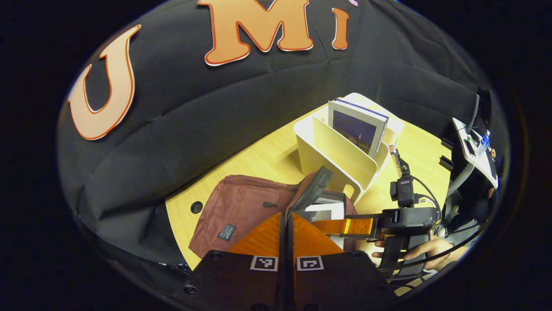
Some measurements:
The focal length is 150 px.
estimated depth of the dark-covered book at (357,130):
33.5 centimeters.
the maroon schoolbag at (244,204) depth (from camera):
35.7 centimeters.
farther item, the spot at (227,130) vs the spot at (221,219):
The spot at (227,130).
the cream bookshelf at (338,150) depth from viewpoint:
40.2 centimeters.
